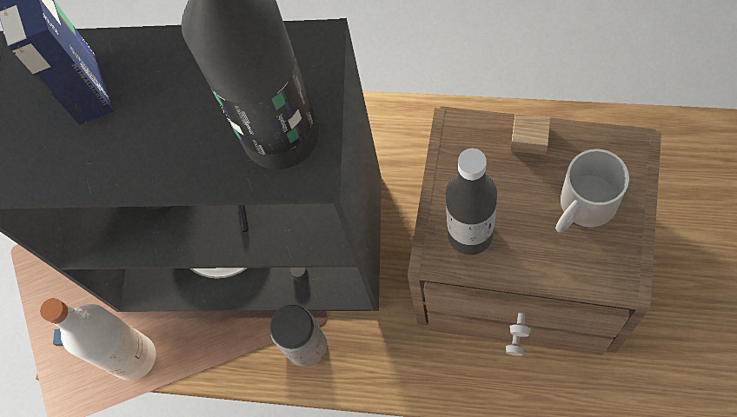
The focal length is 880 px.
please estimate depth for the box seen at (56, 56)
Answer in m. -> 0.90m.
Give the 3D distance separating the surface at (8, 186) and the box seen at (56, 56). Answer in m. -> 0.19m.
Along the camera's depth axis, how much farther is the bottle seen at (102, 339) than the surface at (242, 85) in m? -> 0.42m.
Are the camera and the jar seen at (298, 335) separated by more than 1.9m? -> No.
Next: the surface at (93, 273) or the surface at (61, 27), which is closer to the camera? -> The surface at (61, 27).
